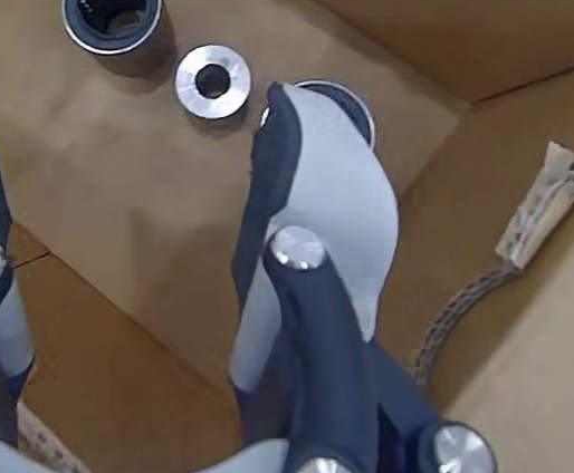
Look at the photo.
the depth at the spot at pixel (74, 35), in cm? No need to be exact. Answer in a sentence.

The spot at pixel (74, 35) has a depth from the camera of 23 cm.

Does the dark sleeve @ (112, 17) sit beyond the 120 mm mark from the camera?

Yep.

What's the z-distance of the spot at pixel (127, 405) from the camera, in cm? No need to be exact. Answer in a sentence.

The z-distance from the camera to the spot at pixel (127, 405) is 24 cm.

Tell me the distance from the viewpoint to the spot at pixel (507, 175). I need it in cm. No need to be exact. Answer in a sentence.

The spot at pixel (507, 175) is at a depth of 22 cm.

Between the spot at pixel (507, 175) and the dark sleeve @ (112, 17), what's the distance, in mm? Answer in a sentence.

The vector from the spot at pixel (507, 175) to the dark sleeve @ (112, 17) has a length of 201 mm.

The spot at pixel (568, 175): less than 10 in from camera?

Yep.

